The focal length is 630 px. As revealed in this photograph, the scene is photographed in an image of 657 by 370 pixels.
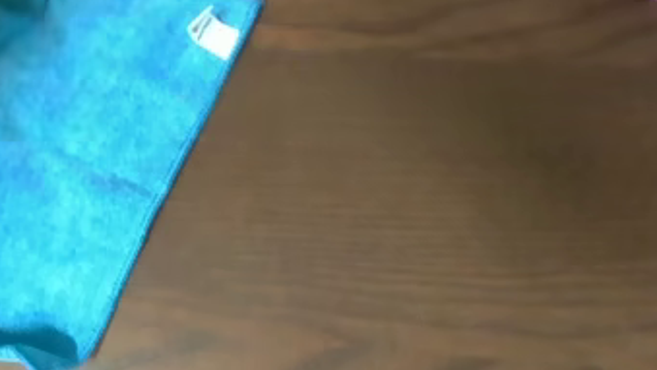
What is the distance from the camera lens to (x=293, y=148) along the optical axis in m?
0.39

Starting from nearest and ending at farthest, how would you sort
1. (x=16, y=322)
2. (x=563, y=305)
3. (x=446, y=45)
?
(x=16, y=322)
(x=563, y=305)
(x=446, y=45)

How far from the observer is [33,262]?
0.36m

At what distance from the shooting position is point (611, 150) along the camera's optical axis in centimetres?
40.2

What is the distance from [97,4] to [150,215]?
0.478 ft

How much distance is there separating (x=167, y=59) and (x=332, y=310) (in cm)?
18.7

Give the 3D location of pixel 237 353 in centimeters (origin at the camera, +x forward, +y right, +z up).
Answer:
(35.6, -5.3, -9.8)

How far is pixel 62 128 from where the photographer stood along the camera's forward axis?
1.247 feet

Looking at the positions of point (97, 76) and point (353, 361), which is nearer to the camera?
point (353, 361)

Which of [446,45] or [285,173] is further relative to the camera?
[446,45]

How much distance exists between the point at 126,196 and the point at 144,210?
14mm

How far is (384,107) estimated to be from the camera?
0.40m

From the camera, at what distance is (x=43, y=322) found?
1.145 ft

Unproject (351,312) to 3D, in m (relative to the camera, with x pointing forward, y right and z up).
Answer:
(0.366, 0.012, -0.074)

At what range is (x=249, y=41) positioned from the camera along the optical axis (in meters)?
0.41

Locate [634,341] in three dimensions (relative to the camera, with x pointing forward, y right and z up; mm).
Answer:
(374, 168, -89)

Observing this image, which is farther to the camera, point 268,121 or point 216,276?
point 268,121

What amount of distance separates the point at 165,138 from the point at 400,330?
181 millimetres

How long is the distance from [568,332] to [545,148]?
0.11m

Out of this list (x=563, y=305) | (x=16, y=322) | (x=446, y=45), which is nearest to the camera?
(x=16, y=322)

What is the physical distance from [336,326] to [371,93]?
0.14 metres

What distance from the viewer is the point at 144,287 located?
1.185 ft

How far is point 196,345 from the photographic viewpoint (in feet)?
1.16
